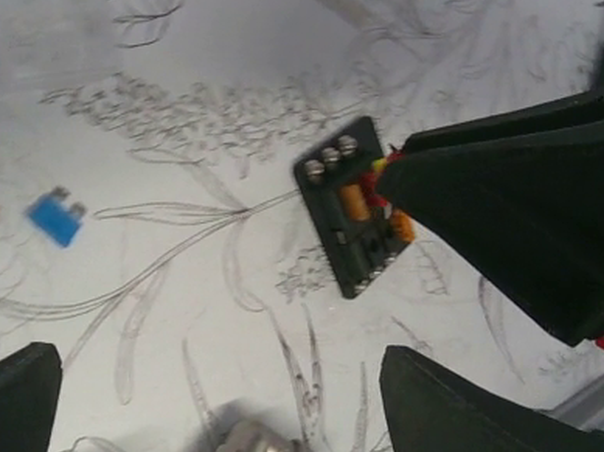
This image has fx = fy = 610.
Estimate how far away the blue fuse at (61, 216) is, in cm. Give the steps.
Real size ≈ 1.9 cm
Endpoints: (41, 199), (78, 230)
Size in the image = √((78 − 41)² + (230 − 199)²) = 48 px
Distance from the camera = focal length × real size ÷ size in the image = 610 × 1.9 ÷ 48 = 24.1 cm
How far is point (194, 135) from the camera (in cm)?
28.4
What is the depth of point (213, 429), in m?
0.299
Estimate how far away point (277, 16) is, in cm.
31.0
